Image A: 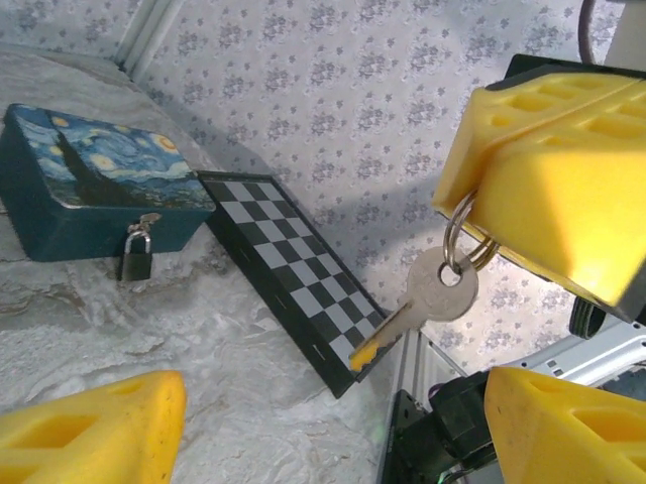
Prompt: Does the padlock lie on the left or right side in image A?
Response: left

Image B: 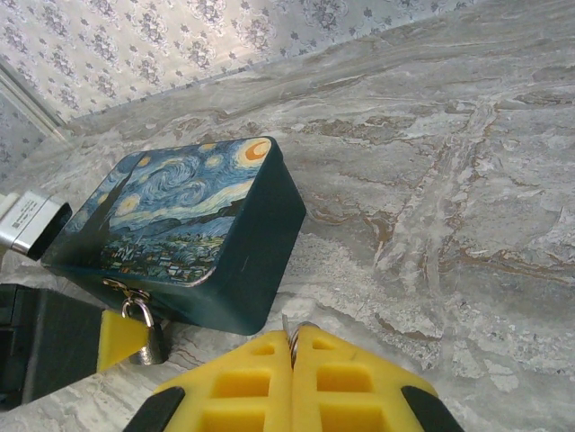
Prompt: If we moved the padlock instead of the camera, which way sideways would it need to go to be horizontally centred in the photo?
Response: right

